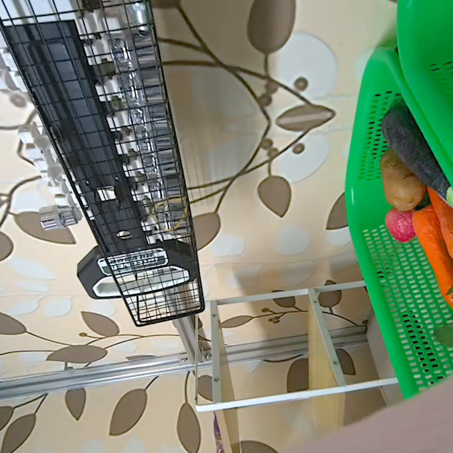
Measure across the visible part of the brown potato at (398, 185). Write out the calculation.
True size: about 6.5 cm
Opposite edges: (380, 165), (416, 204)
Size in pixels = sqrt((416 - 380)^2 + (204 - 165)^2) = 53 px
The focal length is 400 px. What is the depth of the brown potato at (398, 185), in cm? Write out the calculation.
Depth = focal length * true size / size in pixels = 400 * 6.5 / 53 = 49.1 cm
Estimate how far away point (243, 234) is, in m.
0.671
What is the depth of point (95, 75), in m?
0.273
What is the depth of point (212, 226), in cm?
64.7
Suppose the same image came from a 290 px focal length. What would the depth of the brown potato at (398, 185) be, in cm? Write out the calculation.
Depth = focal length * true size / size in pixels = 290 * 6.5 / 53 = 35.6 cm
